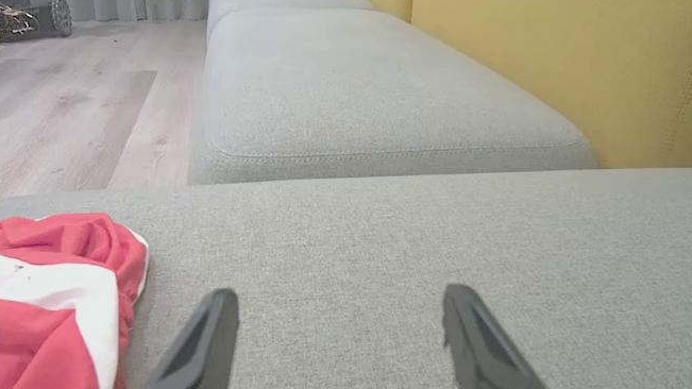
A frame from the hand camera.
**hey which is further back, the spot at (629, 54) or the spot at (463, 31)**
The spot at (463, 31).

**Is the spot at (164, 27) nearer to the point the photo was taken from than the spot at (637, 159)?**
No.

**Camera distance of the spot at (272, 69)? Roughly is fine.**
0.89 m.

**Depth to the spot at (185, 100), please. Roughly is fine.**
1.98 m.

